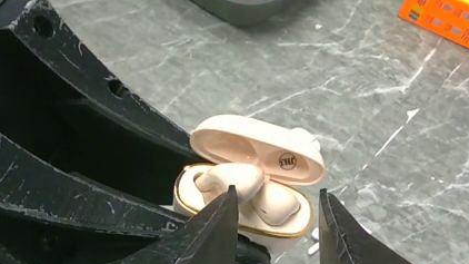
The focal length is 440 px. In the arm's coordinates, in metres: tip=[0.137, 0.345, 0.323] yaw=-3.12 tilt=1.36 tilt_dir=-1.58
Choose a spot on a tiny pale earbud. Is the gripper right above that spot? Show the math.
Tiny pale earbud: pixel (247, 178)
Spot straight below the gripper: (273, 213)
Offset right in the image ≈ -0.010 m
Offset up in the image ≈ 0.009 m
Image right, in the arm's axes = (cos(yaw), sin(yaw)) = (cos(-3.12), sin(-3.12)) = (-1.000, -0.022)
Image up, in the arm's axes = (-sin(yaw), cos(yaw)) = (0.022, -1.000)
Move = offset right × image right + offset up × image up = -0.010 × (-1.000, -0.022) + 0.009 × (0.022, -1.000) = (0.010, -0.009) m
Target = tip + move = (0.137, 0.345) + (0.010, -0.009) = (0.147, 0.336) m
Length of the move = √(0.010² + (-0.009)²) = 0.013 m
Lined up (within 0.02 m)? 0.013 < 0.02, so yes
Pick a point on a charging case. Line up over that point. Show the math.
Charging case: pixel (289, 157)
Spot straight below the gripper: (273, 213)
Offset right in the image ≈ 0.006 m
Offset up in the image ≈ 0.023 m
Image right, in the arm's axes = (cos(yaw), sin(yaw)) = (cos(-3.12), sin(-3.12)) = (-1.000, -0.022)
Image up, in the arm's axes = (-sin(yaw), cos(yaw)) = (0.022, -1.000)
Move = offset right × image right + offset up × image up = 0.006 × (-1.000, -0.022) + 0.023 × (0.022, -1.000) = (-0.005, -0.023) m
Target = tip + move = (0.137, 0.345) + (-0.005, -0.023) = (0.132, 0.322) m
Length of the move = √((-0.005)² + (-0.023)²) = 0.024 m
Lined up to begin with (within 0.02 m)? 0.024 ≥ 0.02, so no
